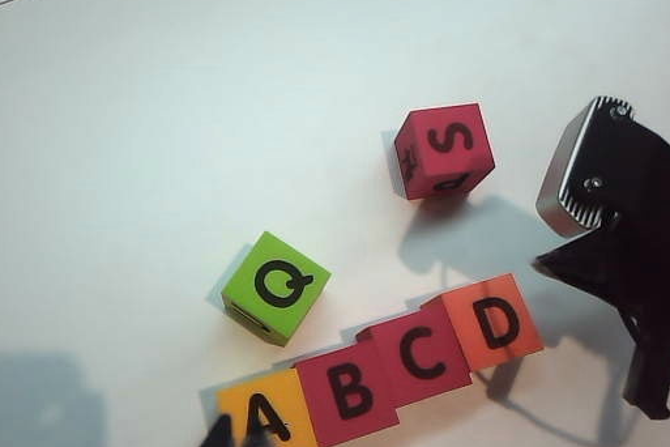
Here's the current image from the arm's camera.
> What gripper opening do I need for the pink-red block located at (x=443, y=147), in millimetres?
The pink-red block located at (x=443, y=147) is approximately 66 millimetres in width.
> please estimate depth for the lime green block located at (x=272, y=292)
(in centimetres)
The lime green block located at (x=272, y=292) appears at a camera distance of 37.0 centimetres.
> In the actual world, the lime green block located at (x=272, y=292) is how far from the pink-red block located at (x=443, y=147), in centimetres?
distance from the lime green block located at (x=272, y=292) to the pink-red block located at (x=443, y=147) is roughly 15.5 centimetres
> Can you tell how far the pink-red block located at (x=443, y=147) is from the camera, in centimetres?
From where the picture was taken, the pink-red block located at (x=443, y=147) is about 40.9 centimetres away.
